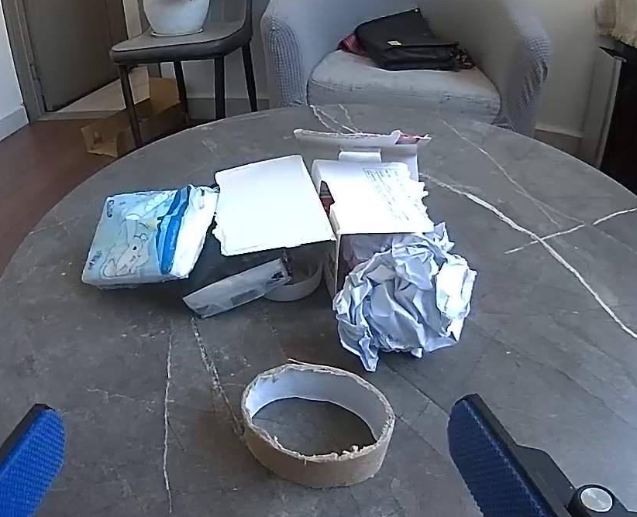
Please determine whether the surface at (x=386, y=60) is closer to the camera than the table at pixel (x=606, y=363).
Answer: no
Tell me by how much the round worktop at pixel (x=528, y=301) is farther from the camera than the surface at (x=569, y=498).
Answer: 16.7 cm
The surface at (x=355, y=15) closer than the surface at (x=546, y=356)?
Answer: no
